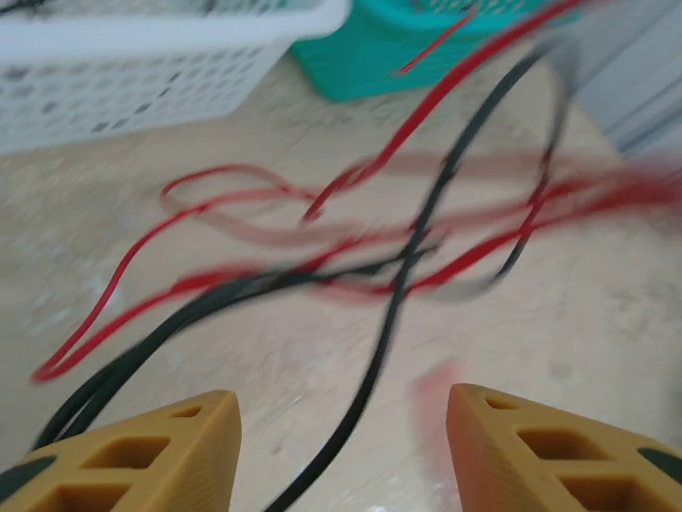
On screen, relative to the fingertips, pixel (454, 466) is lower.
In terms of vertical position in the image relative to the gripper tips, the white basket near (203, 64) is further up.
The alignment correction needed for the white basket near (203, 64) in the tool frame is 6.6 cm to the left and 6.6 cm up.
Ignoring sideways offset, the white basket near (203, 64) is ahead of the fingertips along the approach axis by 14.7 cm.
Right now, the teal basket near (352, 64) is 25.0 cm from the gripper tips.
